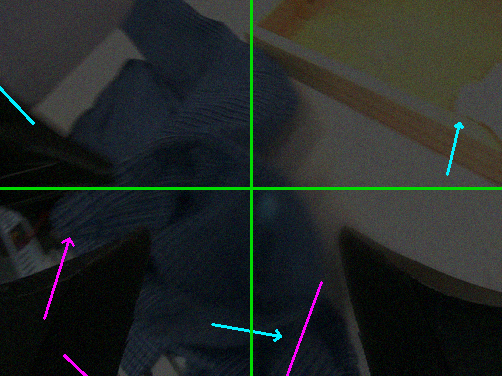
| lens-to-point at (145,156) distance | 0.23 m |
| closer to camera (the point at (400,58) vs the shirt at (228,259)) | The shirt at (228,259) |
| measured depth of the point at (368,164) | 0.35 m |
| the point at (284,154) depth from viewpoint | 0.39 m |
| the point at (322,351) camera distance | 0.26 m |
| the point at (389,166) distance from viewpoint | 0.34 m |
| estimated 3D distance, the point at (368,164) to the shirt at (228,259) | 0.20 m |
